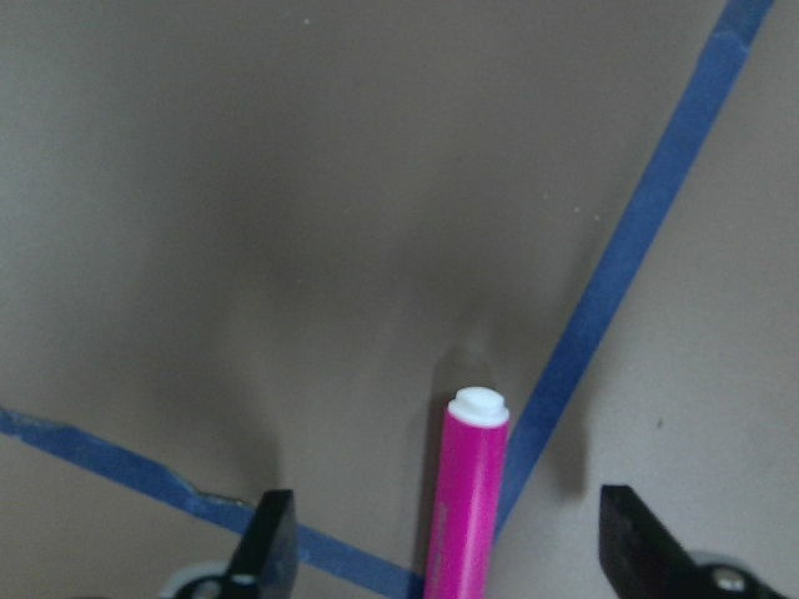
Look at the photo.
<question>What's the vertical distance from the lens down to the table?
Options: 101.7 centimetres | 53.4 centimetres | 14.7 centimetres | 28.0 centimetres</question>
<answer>14.7 centimetres</answer>
